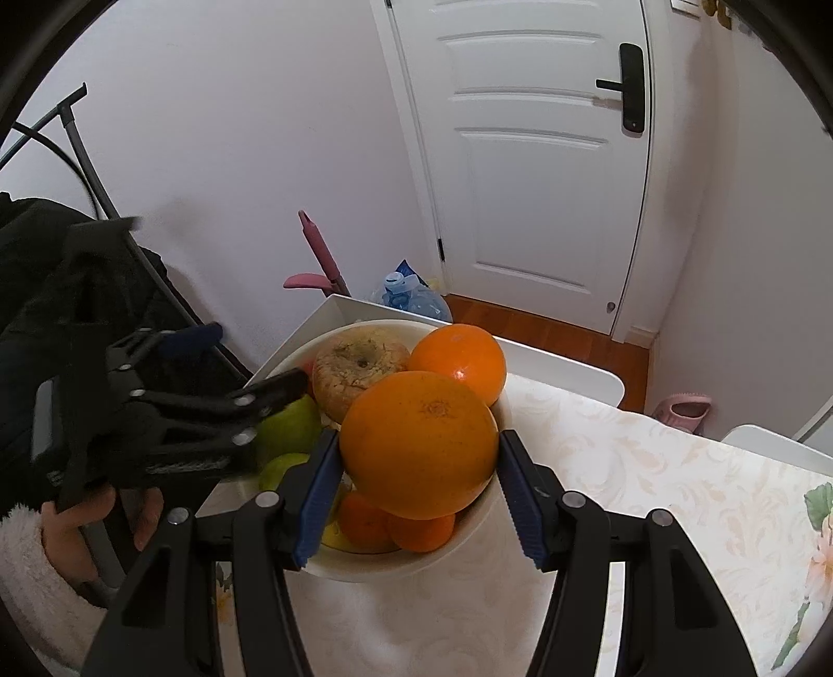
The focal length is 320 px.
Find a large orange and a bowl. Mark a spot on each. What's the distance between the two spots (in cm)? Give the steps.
Large orange: pixel (417, 440), depth ≈ 9.7 cm
Bowl: pixel (331, 563), depth ≈ 15.3 cm
Gap in the image plane ≈ 10.8 cm
Depth gap = 15.3 - 9.7 = 5.6 cm
Straight-line distance = sqrt(gap in the image plane^2 + depth gap^2) = sqrt(10.8^2 + 5.6^2) = 12.2 cm
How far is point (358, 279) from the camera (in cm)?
101.5
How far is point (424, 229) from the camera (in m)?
1.240
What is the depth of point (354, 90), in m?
0.688
